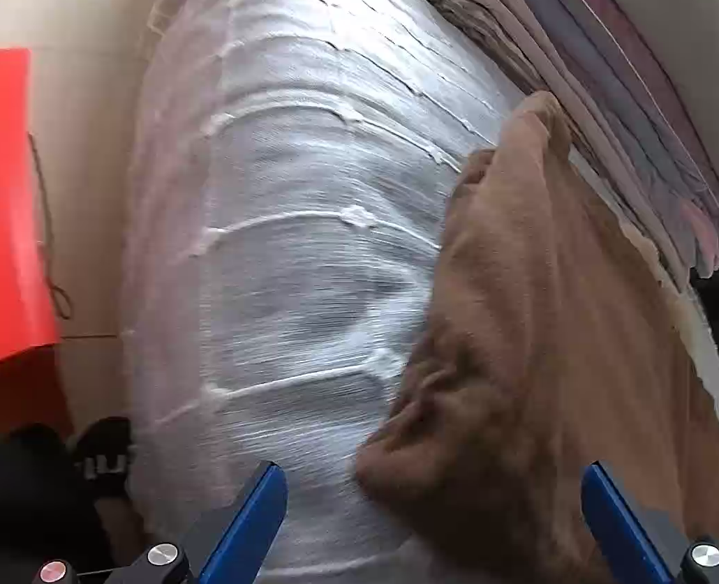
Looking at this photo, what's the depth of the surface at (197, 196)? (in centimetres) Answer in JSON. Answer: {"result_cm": 18.6}
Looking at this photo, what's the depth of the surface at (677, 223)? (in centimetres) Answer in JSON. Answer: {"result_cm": 75.3}
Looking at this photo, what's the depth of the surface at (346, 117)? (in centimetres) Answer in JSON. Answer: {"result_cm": 24.7}
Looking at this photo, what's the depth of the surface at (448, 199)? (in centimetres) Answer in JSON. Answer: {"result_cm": 26.4}
